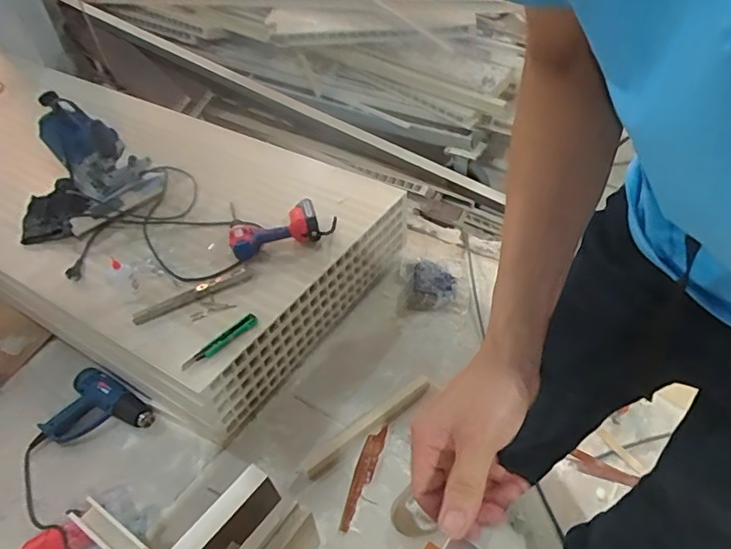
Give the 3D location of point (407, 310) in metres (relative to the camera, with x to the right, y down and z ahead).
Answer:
(0.123, 0.107, 1.527)

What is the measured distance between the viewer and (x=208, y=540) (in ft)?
2.827

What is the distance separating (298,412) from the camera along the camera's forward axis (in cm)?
133.7

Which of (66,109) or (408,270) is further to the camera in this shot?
(408,270)

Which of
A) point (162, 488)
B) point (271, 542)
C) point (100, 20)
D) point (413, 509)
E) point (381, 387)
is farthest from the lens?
point (100, 20)

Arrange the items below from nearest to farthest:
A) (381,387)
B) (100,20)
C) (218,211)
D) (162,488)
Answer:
(162,488) < (381,387) < (218,211) < (100,20)

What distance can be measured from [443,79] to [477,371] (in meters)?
1.895

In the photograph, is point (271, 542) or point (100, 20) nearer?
point (271, 542)

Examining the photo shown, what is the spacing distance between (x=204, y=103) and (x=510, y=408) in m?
2.465

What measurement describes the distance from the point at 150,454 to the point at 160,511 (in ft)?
0.539

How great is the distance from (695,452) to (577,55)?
1.646 feet

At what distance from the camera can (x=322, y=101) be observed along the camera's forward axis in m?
2.331

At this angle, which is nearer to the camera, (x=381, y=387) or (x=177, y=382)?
(x=177, y=382)

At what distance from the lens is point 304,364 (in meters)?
1.439

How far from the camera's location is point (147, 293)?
4.300ft

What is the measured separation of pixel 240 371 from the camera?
1.211m

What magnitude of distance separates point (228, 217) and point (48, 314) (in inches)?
22.14

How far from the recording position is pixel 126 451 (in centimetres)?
129.8

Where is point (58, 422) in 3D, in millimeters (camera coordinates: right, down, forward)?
(-755, 365, 1332)

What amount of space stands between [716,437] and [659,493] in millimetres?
163

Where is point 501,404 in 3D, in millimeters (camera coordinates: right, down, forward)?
(91, 88, 347)

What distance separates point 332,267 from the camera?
1.395m

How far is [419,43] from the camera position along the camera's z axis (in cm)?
219.3
